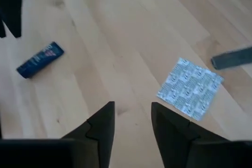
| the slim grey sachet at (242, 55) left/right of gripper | right |
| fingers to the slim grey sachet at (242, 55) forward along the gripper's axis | 7.0 in |
